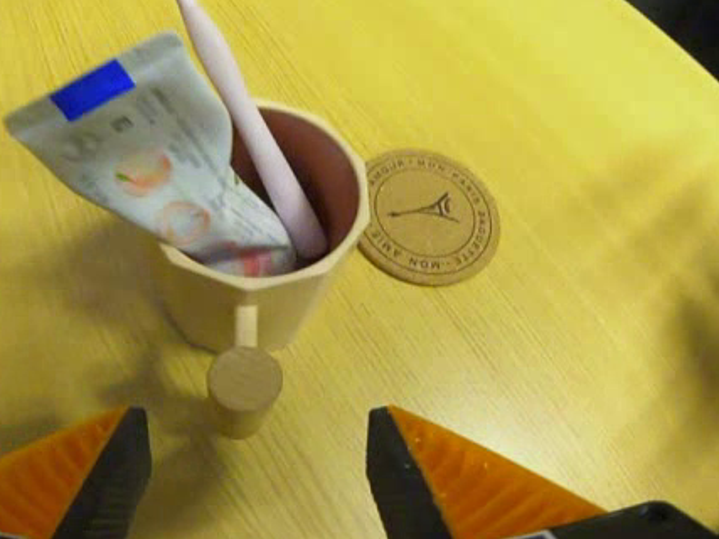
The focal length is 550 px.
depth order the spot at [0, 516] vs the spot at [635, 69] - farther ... the spot at [635, 69]
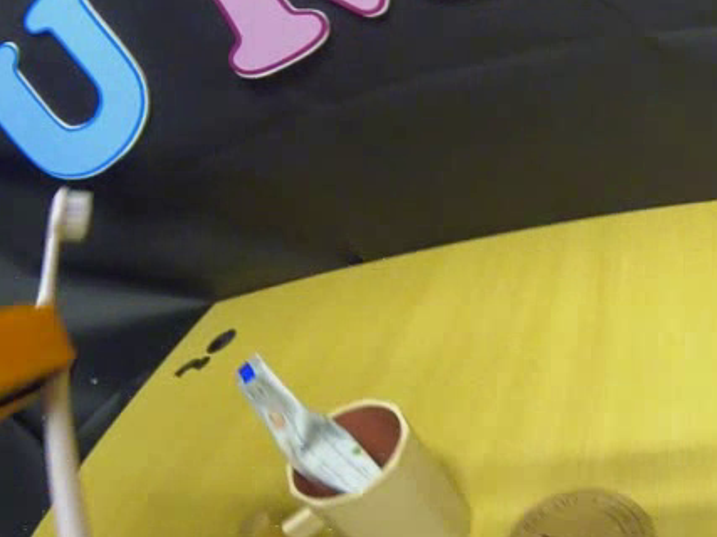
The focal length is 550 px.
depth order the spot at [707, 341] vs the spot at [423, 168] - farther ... the spot at [423, 168]
